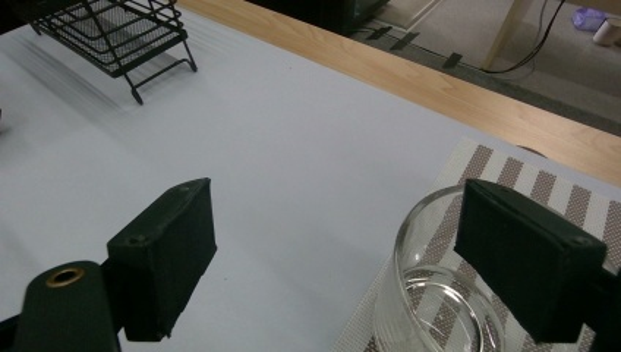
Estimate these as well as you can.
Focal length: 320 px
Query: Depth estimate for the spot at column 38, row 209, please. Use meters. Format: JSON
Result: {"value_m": 0.222}
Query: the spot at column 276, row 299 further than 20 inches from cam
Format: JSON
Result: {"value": false}
